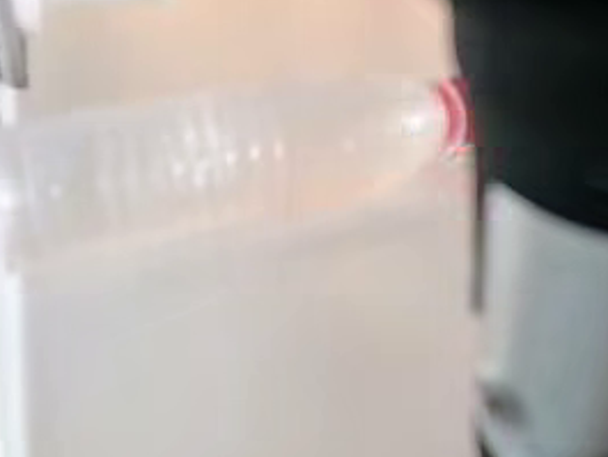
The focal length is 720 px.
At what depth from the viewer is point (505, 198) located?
74mm

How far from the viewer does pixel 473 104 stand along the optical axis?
71 millimetres

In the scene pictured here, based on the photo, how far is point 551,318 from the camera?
0.077m

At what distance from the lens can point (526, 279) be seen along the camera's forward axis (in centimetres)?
7.7

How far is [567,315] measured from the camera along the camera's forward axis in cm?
7.6

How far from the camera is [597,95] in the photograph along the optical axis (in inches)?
2.42

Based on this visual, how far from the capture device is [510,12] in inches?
2.38
